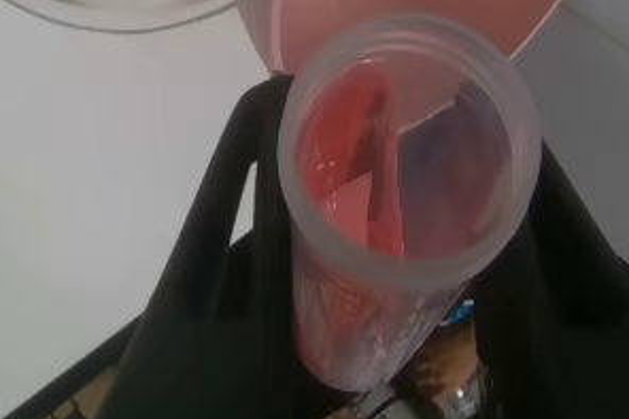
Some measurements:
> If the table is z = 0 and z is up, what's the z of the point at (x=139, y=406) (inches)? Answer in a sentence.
It's 6.5 inches up.
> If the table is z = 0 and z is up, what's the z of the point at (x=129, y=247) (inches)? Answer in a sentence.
Its height is 0.0 inches.
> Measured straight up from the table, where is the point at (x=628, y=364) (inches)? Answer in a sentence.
Its height is 7.6 inches.
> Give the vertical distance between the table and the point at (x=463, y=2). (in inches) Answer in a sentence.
Its height is 1.8 inches.
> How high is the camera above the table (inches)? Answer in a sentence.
It's 7.7 inches up.
